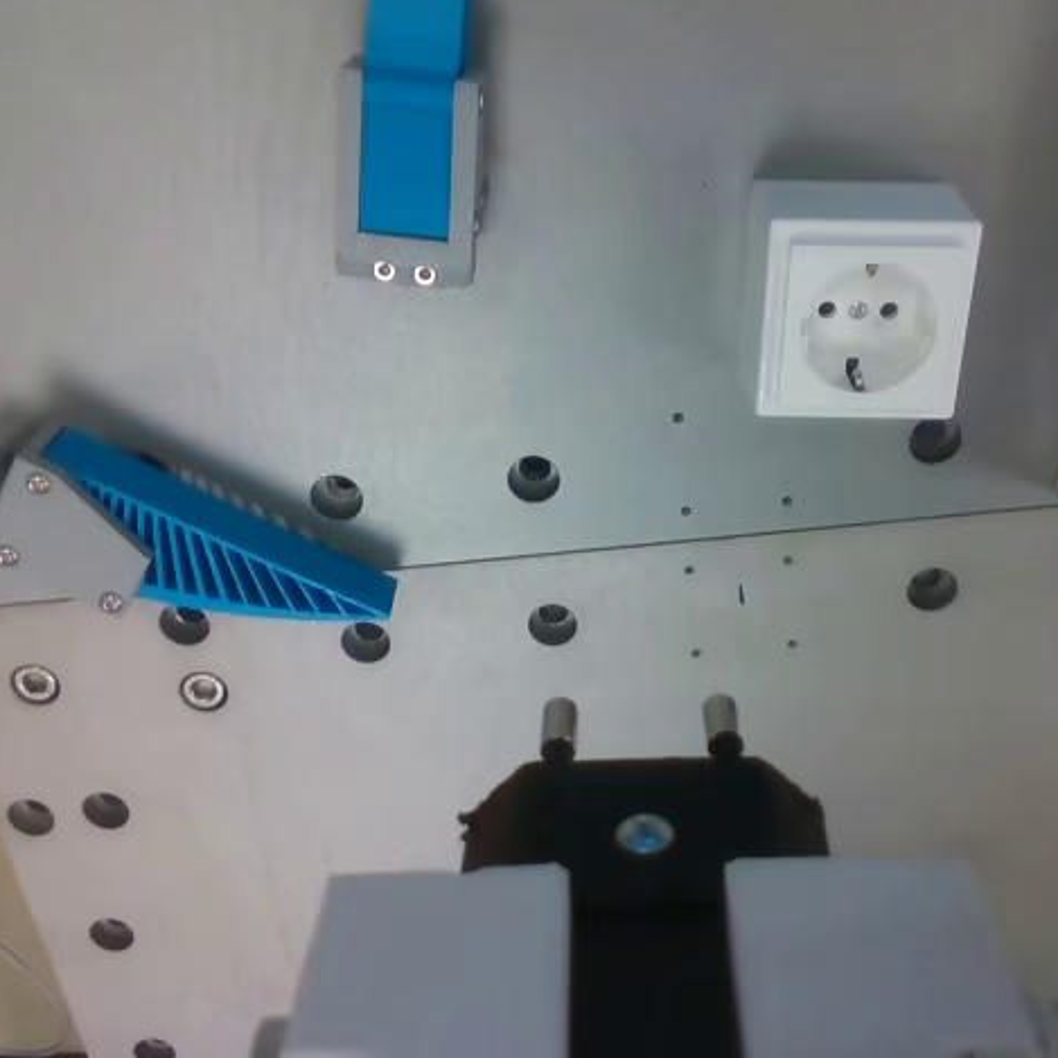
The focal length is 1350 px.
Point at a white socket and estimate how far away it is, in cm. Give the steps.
Position in the image: (862, 267)
Endpoints: (861, 415), (865, 183)
Span in the image = sqrt((865 - 861)**2 + (415 - 183)**2) = 232 px
Physical span ~ 7.3 cm
Depth = focal length * physical span / span in the image = 1350 * 7.3 / 232 = 42.5 cm
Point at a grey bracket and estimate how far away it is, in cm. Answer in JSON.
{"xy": [386, 258], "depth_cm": 40.3}
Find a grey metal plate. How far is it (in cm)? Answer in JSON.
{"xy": [109, 145], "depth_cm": 42.6}
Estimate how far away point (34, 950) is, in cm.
187.6
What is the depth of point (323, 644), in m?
0.510
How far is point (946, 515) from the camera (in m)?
0.490
